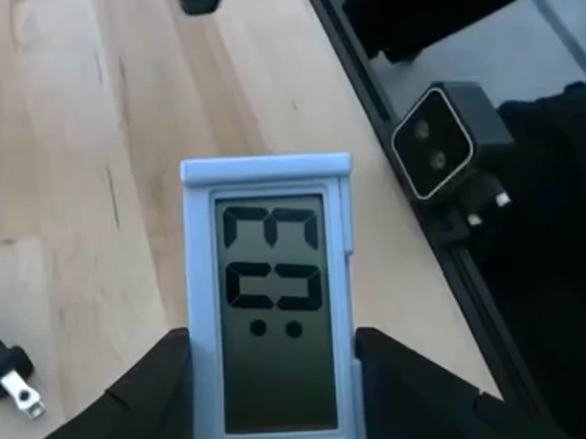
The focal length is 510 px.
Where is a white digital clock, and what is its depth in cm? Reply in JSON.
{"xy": [277, 366], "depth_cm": 9.6}
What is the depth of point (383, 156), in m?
0.281
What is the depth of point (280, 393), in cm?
9.5
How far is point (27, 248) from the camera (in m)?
0.215
